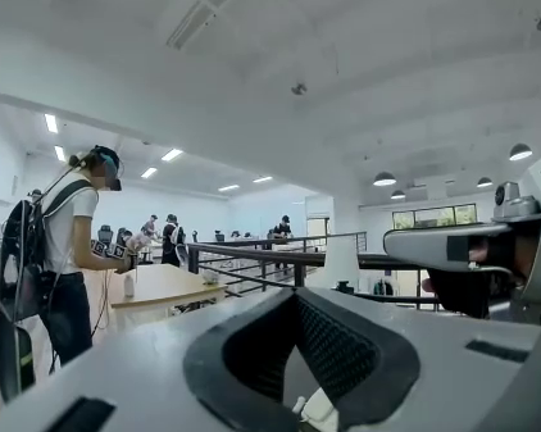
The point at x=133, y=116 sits 170.0 centimeters from the camera.
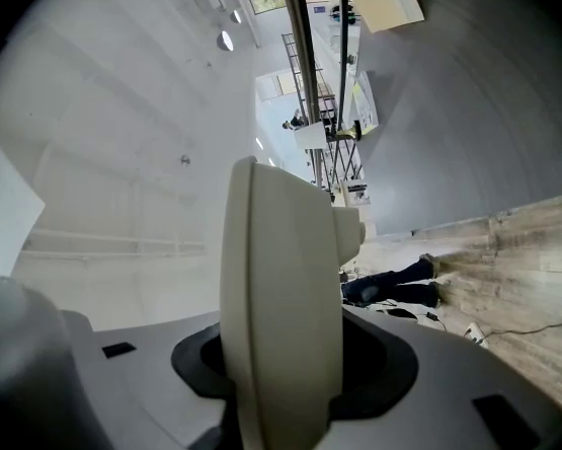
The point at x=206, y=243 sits 309.5 centimeters from the camera.
